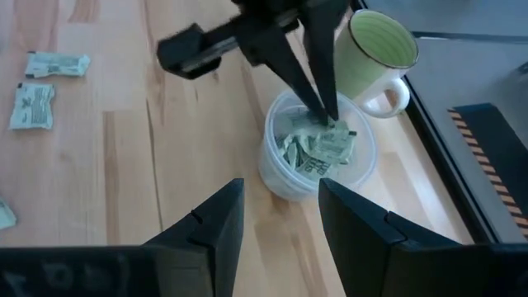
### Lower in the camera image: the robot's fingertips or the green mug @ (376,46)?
the robot's fingertips

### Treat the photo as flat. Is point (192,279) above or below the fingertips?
below

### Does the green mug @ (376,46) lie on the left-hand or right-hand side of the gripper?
right

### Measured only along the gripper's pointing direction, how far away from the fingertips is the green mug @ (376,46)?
26.0 centimeters

